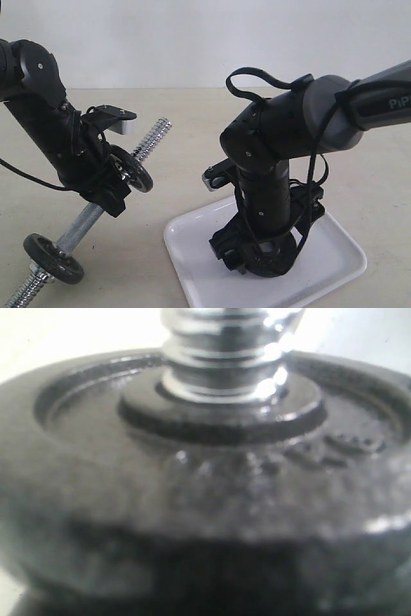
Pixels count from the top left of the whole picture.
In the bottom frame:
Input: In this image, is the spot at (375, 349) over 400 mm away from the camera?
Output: no
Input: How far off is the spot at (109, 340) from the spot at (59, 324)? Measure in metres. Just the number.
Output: 0.025
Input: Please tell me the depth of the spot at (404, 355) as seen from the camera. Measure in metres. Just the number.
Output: 0.205
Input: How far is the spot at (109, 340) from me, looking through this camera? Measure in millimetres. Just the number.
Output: 174
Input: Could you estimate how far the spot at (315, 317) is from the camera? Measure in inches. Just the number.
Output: 7.5
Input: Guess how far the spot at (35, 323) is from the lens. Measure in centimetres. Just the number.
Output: 16.1
